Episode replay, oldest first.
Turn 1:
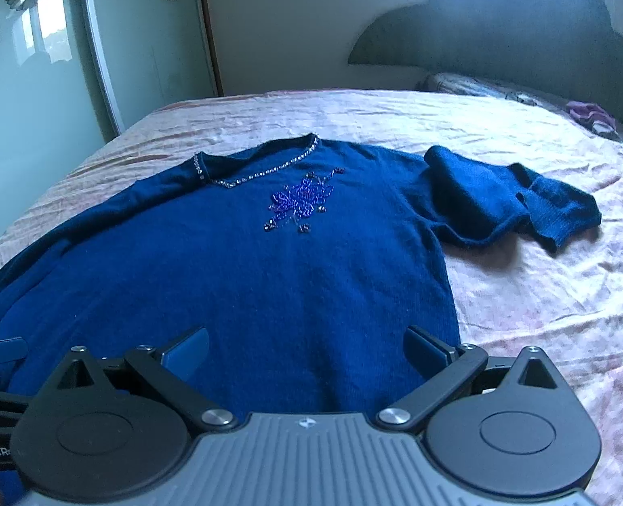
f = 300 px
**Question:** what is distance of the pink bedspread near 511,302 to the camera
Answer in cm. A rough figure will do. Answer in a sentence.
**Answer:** That's 18 centimetres.

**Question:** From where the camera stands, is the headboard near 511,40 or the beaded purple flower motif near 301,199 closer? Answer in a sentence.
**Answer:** That would be the beaded purple flower motif.

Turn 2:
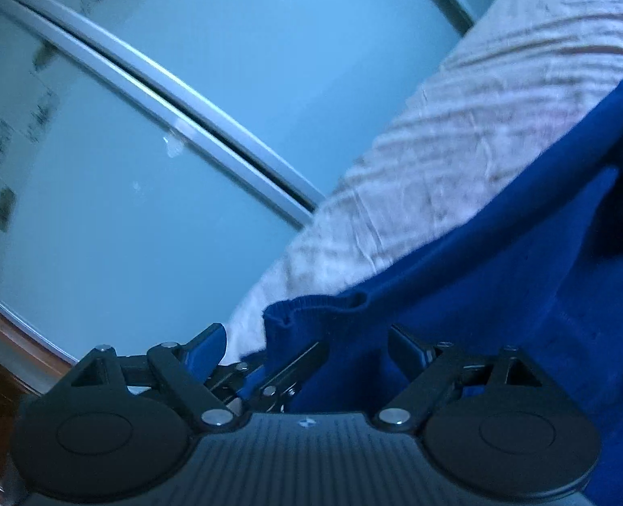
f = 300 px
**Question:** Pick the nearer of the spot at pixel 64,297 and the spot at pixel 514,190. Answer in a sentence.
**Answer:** It looks like the spot at pixel 514,190 is nearer.

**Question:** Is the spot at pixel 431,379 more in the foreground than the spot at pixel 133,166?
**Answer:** Yes

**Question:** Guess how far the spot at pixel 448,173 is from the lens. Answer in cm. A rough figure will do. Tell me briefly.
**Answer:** Estimated at 25 centimetres.

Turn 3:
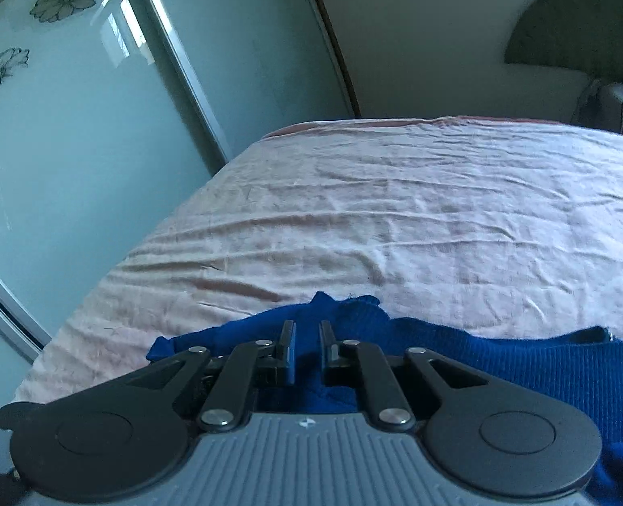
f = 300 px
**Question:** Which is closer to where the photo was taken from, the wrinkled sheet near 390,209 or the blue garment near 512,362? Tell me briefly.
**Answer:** Should be the blue garment.

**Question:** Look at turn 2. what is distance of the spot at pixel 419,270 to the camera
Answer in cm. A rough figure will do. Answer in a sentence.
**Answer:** I'd estimate 16 centimetres.

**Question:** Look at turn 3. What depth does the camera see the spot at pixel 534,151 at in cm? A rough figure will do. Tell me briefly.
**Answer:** Approximately 28 centimetres.

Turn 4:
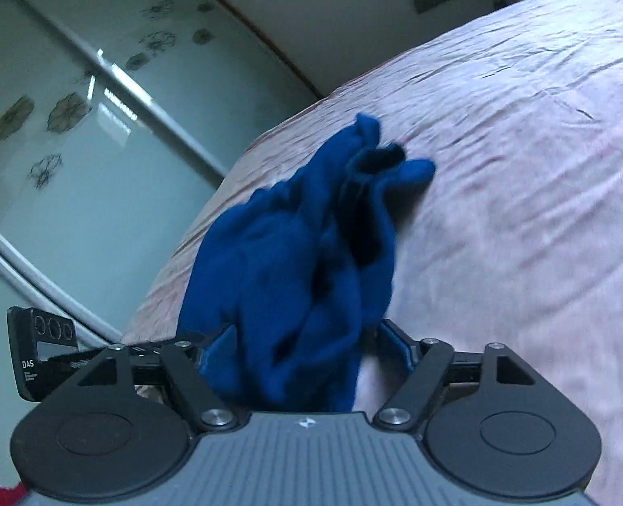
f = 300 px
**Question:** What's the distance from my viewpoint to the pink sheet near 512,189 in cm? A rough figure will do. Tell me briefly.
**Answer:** 13 centimetres, roughly.

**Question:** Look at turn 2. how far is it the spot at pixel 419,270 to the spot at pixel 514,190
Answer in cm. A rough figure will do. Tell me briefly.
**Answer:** Roughly 8 centimetres in a straight line.

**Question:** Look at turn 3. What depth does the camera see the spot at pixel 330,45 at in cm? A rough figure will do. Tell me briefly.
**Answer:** Close to 113 centimetres.

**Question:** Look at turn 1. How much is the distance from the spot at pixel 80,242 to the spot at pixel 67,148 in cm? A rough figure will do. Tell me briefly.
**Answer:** Approximately 76 centimetres.

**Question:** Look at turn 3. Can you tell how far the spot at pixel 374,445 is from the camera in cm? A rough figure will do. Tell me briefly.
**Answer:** Depth: 5 centimetres.

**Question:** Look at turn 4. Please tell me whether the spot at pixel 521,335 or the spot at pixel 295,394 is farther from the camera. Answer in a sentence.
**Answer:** The spot at pixel 295,394 is farther.

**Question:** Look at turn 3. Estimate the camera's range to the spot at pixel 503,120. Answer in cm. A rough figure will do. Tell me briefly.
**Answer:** Depth: 37 centimetres.

